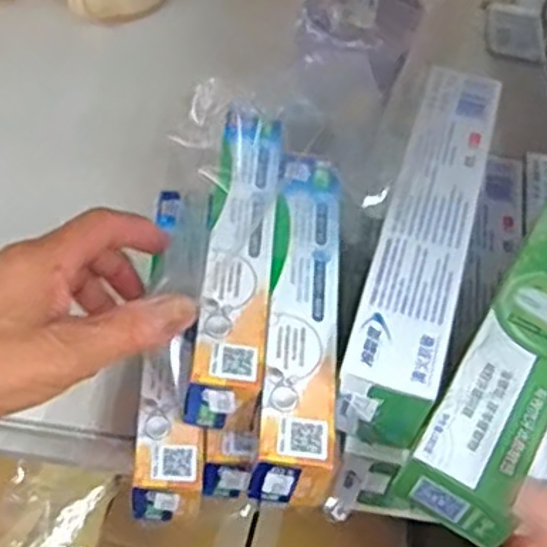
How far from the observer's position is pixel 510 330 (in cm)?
40.4

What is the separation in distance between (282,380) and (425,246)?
10.4cm

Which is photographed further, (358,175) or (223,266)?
(358,175)

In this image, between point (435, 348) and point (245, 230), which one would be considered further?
point (245, 230)

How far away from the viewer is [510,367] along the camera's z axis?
1.284ft

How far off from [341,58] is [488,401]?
0.215 metres

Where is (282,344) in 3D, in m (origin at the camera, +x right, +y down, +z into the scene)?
(0.004, 0.034, 0.395)

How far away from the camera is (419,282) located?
1.342 feet

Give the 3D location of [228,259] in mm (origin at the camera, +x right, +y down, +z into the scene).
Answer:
(-23, -7, 421)

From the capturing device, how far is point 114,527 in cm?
73.1

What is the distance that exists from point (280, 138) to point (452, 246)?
117 mm

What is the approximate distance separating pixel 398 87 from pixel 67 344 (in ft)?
0.822

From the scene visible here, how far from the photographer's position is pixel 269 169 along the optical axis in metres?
0.460

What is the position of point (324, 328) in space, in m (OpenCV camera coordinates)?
(0.024, 0.027, 0.404)

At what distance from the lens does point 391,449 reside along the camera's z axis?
1.342 feet

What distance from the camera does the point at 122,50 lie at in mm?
648

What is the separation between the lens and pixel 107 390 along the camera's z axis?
1.545ft

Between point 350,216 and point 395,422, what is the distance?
111 millimetres

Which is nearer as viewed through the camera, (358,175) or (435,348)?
(435,348)

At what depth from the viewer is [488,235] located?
50.2cm

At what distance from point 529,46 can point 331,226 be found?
14.46 inches
